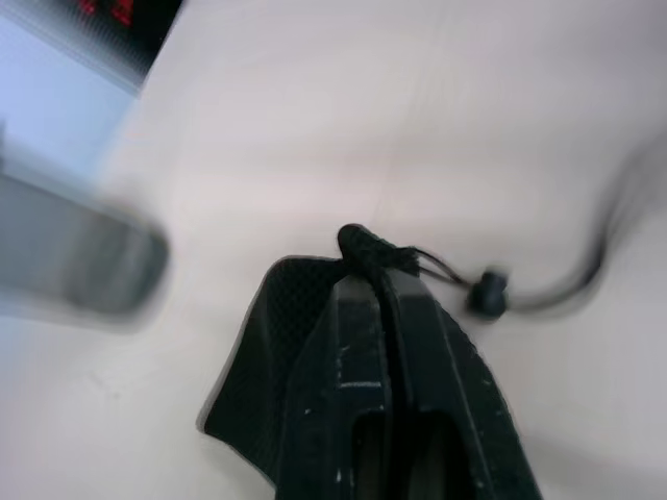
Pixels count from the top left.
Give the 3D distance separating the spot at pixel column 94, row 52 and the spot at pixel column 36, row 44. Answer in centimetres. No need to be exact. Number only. 8
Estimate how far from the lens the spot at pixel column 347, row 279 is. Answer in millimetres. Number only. 87
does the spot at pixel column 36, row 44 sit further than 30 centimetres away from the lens yes
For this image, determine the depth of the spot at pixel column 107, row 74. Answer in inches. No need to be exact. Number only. 26
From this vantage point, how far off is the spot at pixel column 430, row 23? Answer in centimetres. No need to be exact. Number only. 22
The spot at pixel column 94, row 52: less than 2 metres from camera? yes
